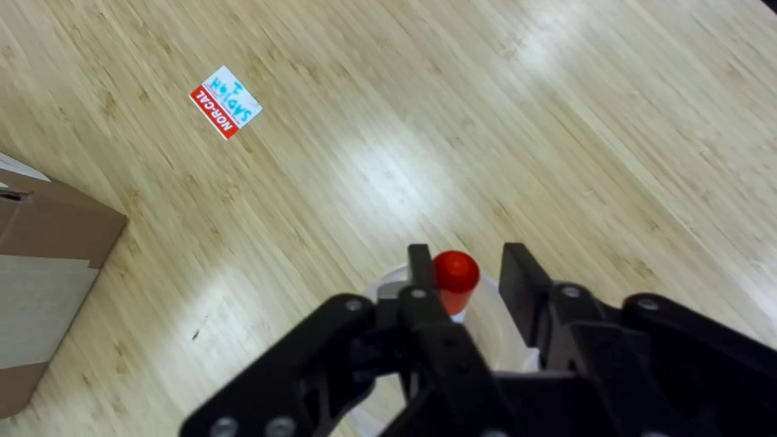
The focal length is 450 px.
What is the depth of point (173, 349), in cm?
31.8
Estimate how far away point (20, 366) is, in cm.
30.0
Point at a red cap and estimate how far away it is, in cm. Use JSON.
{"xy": [457, 271], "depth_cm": 16.5}
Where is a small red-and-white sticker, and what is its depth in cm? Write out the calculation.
Pixel: (222, 98)
Endpoints: (207, 117), (243, 87)
Apparent size = sqrt((243 - 207)^2 + (117 - 87)^2) = 47 px
Actual size: about 3.7 cm
Distance from the camera = focal length * actual size / apparent size = 450 * 3.7 / 47 = 35.4 cm
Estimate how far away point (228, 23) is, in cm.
35.4
